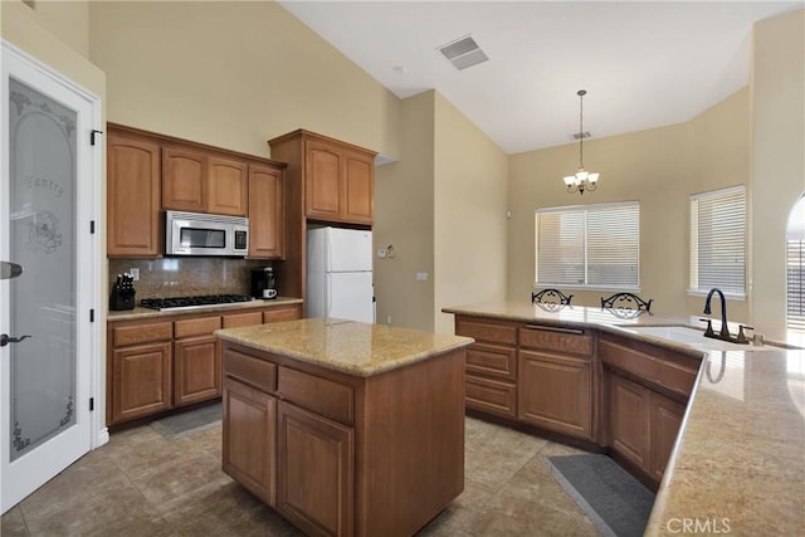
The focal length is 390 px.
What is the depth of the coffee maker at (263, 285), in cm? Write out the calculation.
Opposite edges: (264, 267), (264, 299)
True size: about 35.4 cm
Size in the image = 299 - 267 = 32 px
Distance from the camera = focal length * true size / size in the image = 390 * 35.4 / 32 = 431.4 cm
